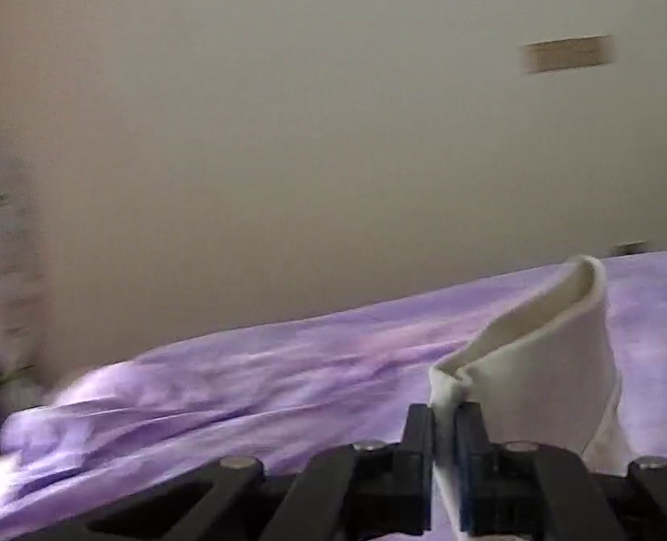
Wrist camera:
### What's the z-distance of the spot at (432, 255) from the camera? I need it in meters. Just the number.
1.86

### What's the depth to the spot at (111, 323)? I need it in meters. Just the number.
2.04

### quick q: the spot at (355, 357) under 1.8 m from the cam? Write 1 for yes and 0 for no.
1

